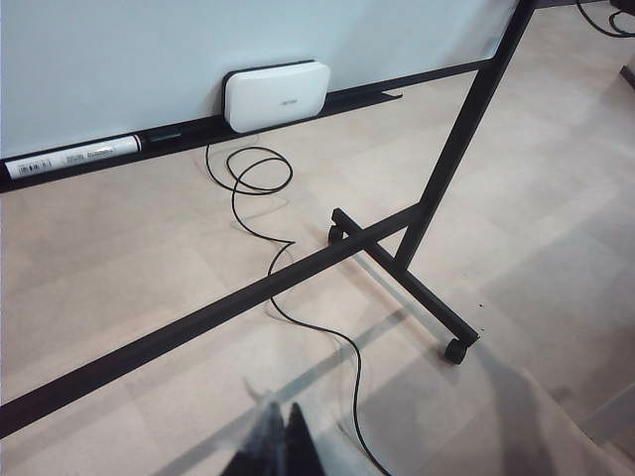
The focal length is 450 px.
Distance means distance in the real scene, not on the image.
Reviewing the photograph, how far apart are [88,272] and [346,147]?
1031 mm

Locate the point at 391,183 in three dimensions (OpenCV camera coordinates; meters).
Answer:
(0.239, -0.203, 1.649)

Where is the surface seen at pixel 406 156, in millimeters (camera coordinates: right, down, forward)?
(322, -334, 1808)

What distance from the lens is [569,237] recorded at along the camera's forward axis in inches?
63.28

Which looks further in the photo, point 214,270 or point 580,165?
point 580,165

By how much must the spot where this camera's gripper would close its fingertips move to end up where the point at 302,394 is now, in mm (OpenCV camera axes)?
(-44, 308, 909)

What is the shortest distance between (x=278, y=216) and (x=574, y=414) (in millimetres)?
950

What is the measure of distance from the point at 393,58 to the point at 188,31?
302 millimetres

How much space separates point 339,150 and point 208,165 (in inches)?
20.11

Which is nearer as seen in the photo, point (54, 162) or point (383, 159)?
point (54, 162)

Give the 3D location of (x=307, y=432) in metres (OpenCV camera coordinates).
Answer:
(-0.040, 0.406, 0.945)

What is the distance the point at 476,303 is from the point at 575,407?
34.4cm

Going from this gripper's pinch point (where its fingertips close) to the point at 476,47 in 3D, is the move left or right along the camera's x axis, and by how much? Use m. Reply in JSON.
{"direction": "right", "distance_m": 0.252}

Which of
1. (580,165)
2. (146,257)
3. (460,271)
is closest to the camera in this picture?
(146,257)

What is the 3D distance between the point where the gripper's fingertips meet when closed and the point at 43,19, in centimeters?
35.9

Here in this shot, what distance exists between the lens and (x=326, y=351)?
1.092 meters

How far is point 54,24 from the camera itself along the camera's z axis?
331 mm

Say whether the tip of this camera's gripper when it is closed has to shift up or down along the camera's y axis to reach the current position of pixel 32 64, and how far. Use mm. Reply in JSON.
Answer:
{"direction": "up", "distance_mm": 169}

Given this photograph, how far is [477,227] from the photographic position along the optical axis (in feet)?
5.103

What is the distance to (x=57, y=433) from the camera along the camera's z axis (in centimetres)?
86.0

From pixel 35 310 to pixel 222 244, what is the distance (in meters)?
0.470

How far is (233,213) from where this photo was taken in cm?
138.2

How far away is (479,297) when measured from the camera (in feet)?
4.321

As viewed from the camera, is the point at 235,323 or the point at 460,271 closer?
the point at 235,323

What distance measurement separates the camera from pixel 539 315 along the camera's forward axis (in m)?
1.304

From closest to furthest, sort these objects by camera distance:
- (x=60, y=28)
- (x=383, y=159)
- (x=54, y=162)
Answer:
(x=60, y=28) < (x=54, y=162) < (x=383, y=159)

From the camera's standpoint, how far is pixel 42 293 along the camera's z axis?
106.9 centimetres
